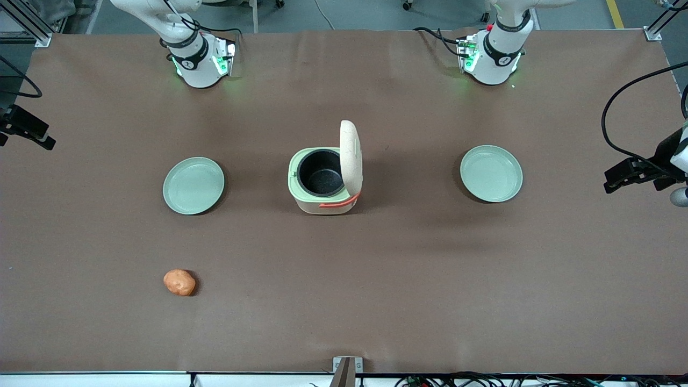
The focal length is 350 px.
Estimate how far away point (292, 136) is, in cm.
121.7
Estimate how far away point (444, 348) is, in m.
0.969
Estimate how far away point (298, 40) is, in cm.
135.4
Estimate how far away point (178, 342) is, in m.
0.990
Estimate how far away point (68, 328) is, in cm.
100.8
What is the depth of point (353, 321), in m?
1.000
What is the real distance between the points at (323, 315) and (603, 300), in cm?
79.8
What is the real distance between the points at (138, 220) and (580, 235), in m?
1.372
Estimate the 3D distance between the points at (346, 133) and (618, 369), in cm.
95.5
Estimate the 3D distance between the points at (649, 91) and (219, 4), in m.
2.485
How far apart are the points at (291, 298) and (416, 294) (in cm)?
36.4
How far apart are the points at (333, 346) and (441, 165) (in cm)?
65.1
